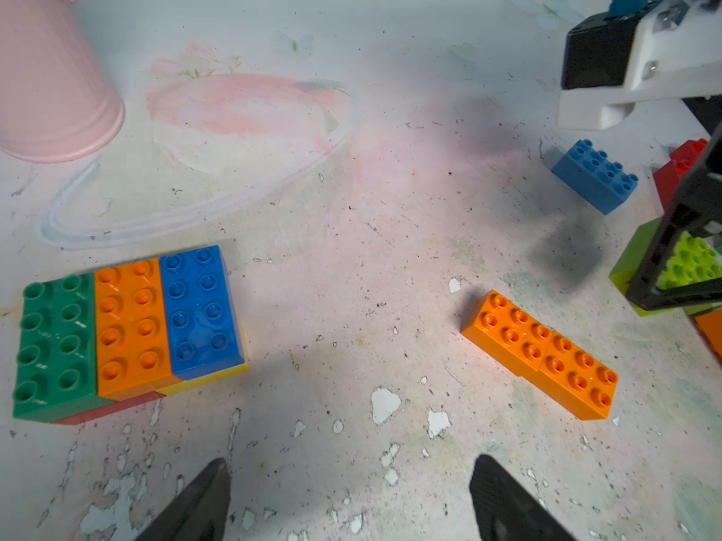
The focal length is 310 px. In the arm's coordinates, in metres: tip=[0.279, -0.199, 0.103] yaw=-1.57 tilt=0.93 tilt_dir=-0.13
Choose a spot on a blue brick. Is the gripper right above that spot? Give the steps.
Blue brick: pixel (596, 177)
Spot straight below the gripper: (325, 453)
Offset right in the picture: about 0.231 m
Offset up in the picture: about 0.202 m
Picture right, in the arm's axes = (cos(yaw), sin(yaw)) = (cos(-1.57), sin(-1.57)) = (0.001, -1.000)
Picture up, in the arm's axes = (-sin(yaw), cos(yaw)) = (1.000, 0.001)
Move = offset right * picture right + offset up * picture up = 0.231 * (0.001, -1.000) + 0.202 * (1.000, 0.001) = (0.202, -0.231) m
Target = tip + move = (0.279, -0.199) + (0.202, -0.231) = (0.481, -0.430) m
Length of the move = sqrt(0.202^2 + (-0.231)^2) = 0.307 m
Lined up (within 0.02 m)? 0.307 >= 0.02, so no
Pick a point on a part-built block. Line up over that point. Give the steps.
Part-built block: pixel (502, 329)
Spot straight below the gripper: (325, 453)
Offset right in the picture: about 0.111 m
Offset up in the picture: about 0.067 m
Picture right, in the arm's axes = (cos(yaw), sin(yaw)) = (cos(-1.57), sin(-1.57)) = (0.001, -1.000)
Picture up, in the arm's axes = (-sin(yaw), cos(yaw)) = (1.000, 0.001)
Move = offset right * picture right + offset up * picture up = 0.111 * (0.001, -1.000) + 0.067 * (1.000, 0.001) = (0.067, -0.111) m
Target = tip + move = (0.279, -0.199) + (0.067, -0.111) = (0.346, -0.310) m
Length of the move = sqrt(0.067^2 + (-0.111)^2) = 0.130 m
Lined up before the move (within 0.02 m)? 0.130 >= 0.02, so no
